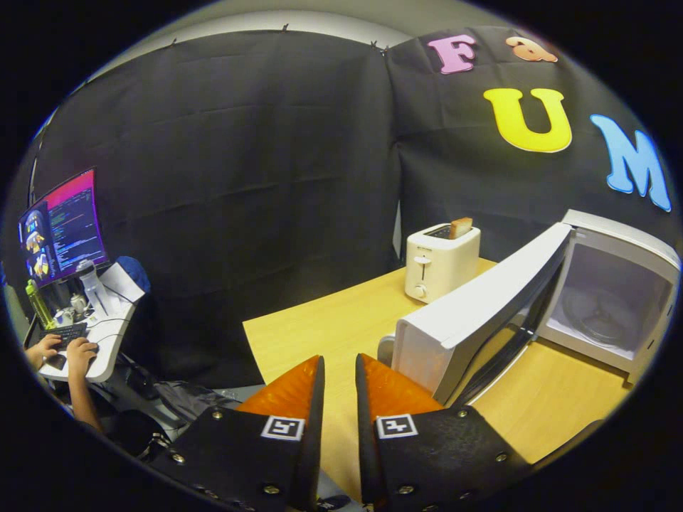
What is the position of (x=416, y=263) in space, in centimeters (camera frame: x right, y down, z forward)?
(16.8, 1.8, 50.3)

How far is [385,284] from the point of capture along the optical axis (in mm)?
646

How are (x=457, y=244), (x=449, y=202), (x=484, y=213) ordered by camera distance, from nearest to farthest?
1. (x=457, y=244)
2. (x=484, y=213)
3. (x=449, y=202)

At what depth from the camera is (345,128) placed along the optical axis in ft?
2.609

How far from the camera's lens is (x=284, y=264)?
0.871m

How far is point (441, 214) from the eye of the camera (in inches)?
35.79

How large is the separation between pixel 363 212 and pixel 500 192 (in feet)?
1.815

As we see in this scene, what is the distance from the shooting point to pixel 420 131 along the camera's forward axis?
2.728ft

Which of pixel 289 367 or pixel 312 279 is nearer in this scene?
pixel 289 367

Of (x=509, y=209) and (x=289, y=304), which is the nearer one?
(x=509, y=209)

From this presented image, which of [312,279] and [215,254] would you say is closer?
[215,254]

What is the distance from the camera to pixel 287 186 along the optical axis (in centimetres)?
78.5

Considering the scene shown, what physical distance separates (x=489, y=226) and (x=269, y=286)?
875 millimetres

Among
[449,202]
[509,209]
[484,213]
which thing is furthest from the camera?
[449,202]

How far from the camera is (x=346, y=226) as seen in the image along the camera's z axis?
934 mm

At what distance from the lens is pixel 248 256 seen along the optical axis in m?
0.799

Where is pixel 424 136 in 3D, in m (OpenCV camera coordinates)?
(0.351, -0.588, 0.830)

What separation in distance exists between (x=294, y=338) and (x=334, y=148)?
0.762 m

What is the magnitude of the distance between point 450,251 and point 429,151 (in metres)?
0.652

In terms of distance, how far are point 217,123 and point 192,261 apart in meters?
0.568

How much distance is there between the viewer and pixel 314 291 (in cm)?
96.1

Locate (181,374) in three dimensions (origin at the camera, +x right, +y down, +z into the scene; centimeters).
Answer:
(-78.2, 64.6, 78.3)

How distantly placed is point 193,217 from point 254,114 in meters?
0.468
